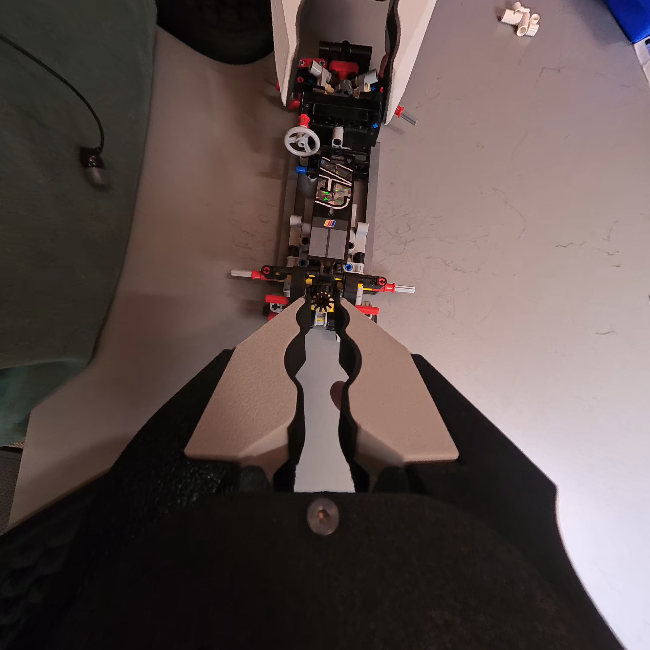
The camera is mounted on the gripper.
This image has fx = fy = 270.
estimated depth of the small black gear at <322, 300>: 163 mm.
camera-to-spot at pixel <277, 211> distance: 223 mm.
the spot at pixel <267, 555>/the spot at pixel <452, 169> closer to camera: The spot at pixel <267, 555>.
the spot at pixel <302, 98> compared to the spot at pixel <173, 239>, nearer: The spot at pixel <302, 98>.
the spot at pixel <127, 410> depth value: 199 mm.
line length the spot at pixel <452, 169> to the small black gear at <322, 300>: 178 mm.
